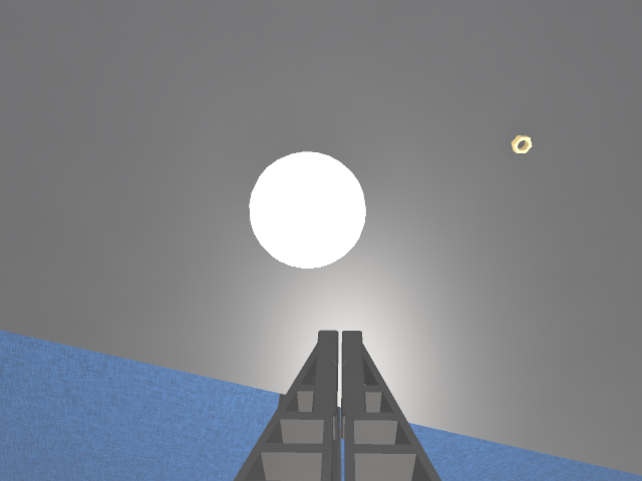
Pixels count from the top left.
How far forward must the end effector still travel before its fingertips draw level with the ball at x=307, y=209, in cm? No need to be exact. Approximately 9 centimeters.
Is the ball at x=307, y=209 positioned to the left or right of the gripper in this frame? Left.
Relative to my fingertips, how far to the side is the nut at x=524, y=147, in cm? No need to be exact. Right 11 centimeters.
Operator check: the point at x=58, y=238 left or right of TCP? Left.
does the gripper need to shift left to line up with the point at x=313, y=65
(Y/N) Y.
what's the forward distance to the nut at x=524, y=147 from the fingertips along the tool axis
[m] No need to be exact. Approximately 0.15 meters.
